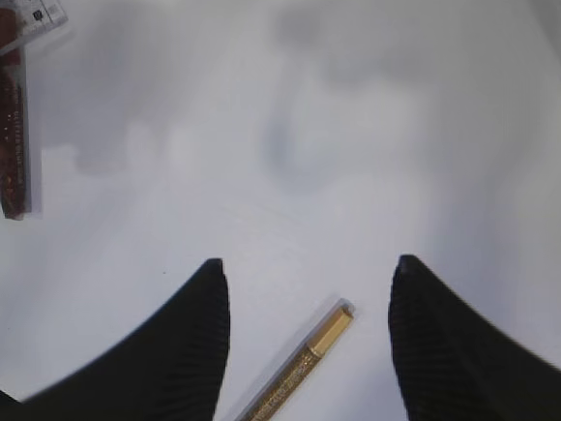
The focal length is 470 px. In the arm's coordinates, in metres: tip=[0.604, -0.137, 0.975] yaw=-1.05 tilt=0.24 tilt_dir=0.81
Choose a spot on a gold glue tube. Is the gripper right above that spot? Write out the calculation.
Gold glue tube: at (301, 368)
Spot straight below the gripper: (321, 156)
Gap right in the picture ~ -0.012 m
Gap up in the picture ~ -0.134 m
Picture right, in the arm's axes = (cos(yaw), sin(yaw)) = (cos(-1.05), sin(-1.05)) = (0.498, -0.867)
Picture up, in the arm's axes = (-sin(yaw), cos(yaw)) = (0.867, 0.498)
Move = gap right * picture right + gap up * picture up = -0.012 * (0.498, -0.867) + (-0.134) * (0.867, 0.498) = (-0.122, -0.056) m
Target = tip + move = (0.604, -0.137) + (-0.122, -0.056) = (0.482, -0.193) m
Distance to move = sqrt((-0.122)**2 + (-0.056)**2) = 0.134 m
Lined up (within 0.02 m)? 0.134 >= 0.02, so no
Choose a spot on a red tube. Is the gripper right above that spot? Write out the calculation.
Red tube: at (12, 121)
Spot straight below the gripper: (321, 156)
Gap right in the picture ~ -0.195 m
Gap up in the picture ~ 0.020 m
Picture right, in the arm's axes = (cos(yaw), sin(yaw)) = (cos(-1.05), sin(-1.05)) = (0.498, -0.867)
Picture up, in the arm's axes = (-sin(yaw), cos(yaw)) = (0.867, 0.498)
Move = gap right * picture right + gap up * picture up = -0.195 * (0.498, -0.867) + 0.020 * (0.867, 0.498) = (-0.080, 0.179) m
Target = tip + move = (0.604, -0.137) + (-0.080, 0.179) = (0.524, 0.042) m
Distance to move = sqrt((-0.080)**2 + 0.179**2) = 0.196 m
Lined up (within 0.02 m)? 0.196 >= 0.02, so no
